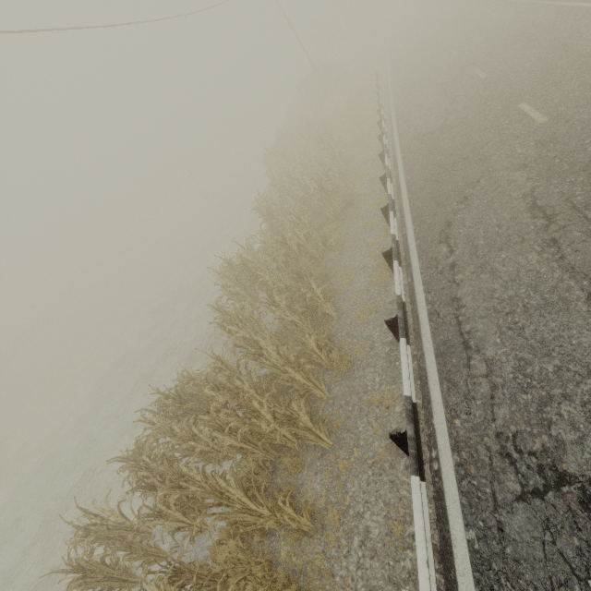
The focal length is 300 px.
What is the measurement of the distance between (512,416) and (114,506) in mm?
10179

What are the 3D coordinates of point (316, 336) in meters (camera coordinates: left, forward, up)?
(-0.50, 7.12, -0.99)

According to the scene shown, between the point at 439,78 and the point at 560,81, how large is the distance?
26.4ft

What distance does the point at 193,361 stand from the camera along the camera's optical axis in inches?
443

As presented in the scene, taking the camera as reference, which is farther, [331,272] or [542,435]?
[331,272]

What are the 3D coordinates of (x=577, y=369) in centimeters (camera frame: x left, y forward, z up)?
(-361, 378, -95)

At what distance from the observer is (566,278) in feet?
15.1

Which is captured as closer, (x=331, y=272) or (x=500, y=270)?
(x=500, y=270)

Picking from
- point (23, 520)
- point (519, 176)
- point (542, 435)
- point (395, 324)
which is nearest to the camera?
point (542, 435)

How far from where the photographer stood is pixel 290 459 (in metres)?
5.26

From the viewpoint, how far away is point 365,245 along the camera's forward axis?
9039 millimetres

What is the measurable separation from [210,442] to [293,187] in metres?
10.5

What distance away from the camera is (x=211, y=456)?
21.6 ft

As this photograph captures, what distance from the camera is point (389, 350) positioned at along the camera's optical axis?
5.97 metres

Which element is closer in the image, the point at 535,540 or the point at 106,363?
the point at 535,540

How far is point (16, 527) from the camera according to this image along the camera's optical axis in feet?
36.7

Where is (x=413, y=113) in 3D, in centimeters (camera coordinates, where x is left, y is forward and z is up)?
(-550, 1381, 852)

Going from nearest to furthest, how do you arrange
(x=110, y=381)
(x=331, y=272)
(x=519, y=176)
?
(x=519, y=176)
(x=331, y=272)
(x=110, y=381)

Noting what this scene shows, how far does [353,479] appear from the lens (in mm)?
4730
